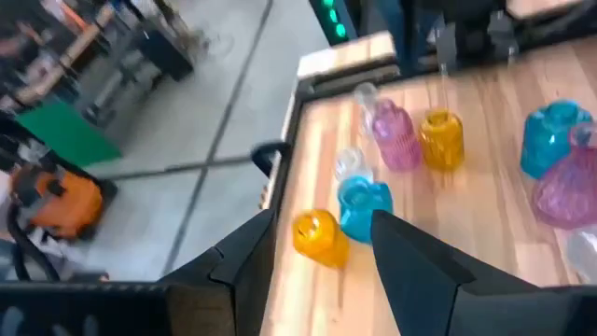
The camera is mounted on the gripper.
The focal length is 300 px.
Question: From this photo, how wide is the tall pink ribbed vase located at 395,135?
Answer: 5.9 cm

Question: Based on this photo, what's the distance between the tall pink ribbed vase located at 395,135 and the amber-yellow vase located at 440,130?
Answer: 6.7 cm

